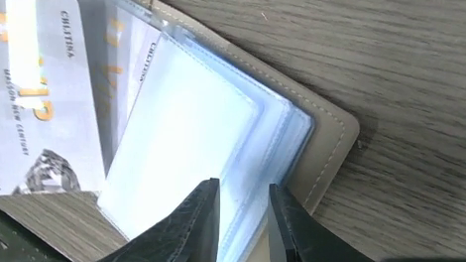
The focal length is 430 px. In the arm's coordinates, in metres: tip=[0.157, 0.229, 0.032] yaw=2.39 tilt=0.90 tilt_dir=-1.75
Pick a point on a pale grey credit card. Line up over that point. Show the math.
Pale grey credit card: at (10, 38)
Where the gripper would land: (256, 186)
Offset right in the picture ≈ -0.091 m
Offset up in the picture ≈ 0.055 m
Picture right, in the arm's axes = (cos(yaw), sin(yaw)) = (cos(2.39), sin(2.39)) = (-0.731, 0.683)
Picture up, in the arm's axes = (-sin(yaw), cos(yaw)) = (-0.683, -0.731)
Move = offset right × picture right + offset up × picture up = -0.091 × (-0.731, 0.683) + 0.055 × (-0.683, -0.731) = (0.029, -0.102) m
Goal = tip + move = (0.157, 0.229) + (0.029, -0.102) = (0.186, 0.127) m
Length of the move = √(0.029² + (-0.102)²) = 0.106 m
Lined up already (within 0.02 m)? 0.106 ≥ 0.02, so no
